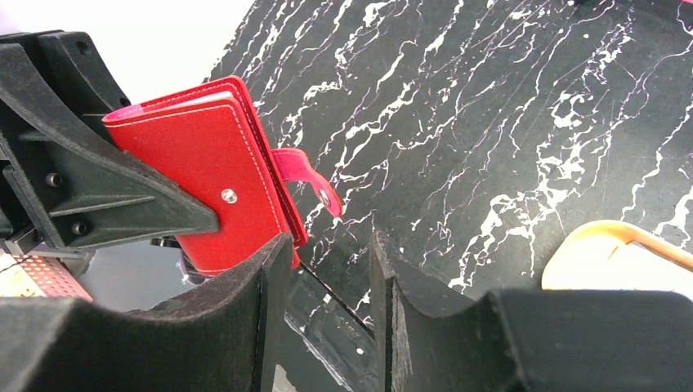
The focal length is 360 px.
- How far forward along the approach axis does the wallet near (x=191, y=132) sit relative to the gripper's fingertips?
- Roughly 5.0 cm
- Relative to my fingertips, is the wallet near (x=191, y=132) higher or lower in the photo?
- Higher
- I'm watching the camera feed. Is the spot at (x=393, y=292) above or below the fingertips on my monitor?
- Below
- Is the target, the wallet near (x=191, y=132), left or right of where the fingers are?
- Left
